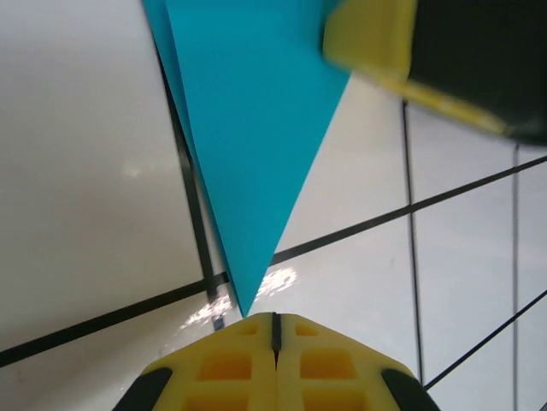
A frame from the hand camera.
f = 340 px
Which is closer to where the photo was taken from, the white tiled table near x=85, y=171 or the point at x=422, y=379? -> The white tiled table near x=85, y=171.
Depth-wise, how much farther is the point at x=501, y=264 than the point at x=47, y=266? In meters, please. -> Roughly 0.122m.
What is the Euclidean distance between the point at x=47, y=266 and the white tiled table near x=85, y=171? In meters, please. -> Roughly 0.026m.
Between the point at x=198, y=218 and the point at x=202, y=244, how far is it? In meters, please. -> Roughly 0.008m.
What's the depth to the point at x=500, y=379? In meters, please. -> Roughly 0.223m.
